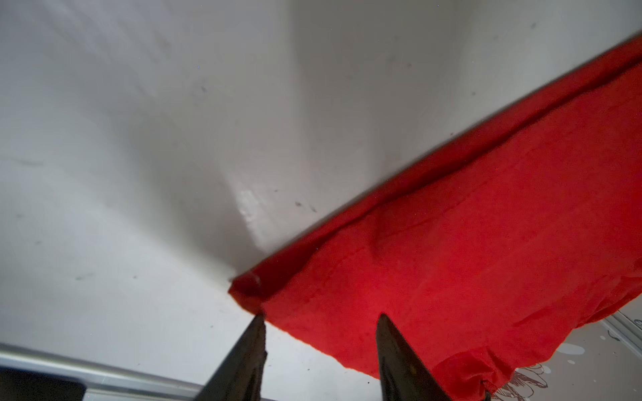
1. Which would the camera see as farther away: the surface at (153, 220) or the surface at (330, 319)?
the surface at (330, 319)
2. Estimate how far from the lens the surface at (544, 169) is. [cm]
10.9 cm
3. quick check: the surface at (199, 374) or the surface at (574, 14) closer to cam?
the surface at (574, 14)
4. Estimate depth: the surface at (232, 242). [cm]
8.3 cm
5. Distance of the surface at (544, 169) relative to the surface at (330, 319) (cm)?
12.8 cm
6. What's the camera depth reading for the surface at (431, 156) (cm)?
8.6 cm
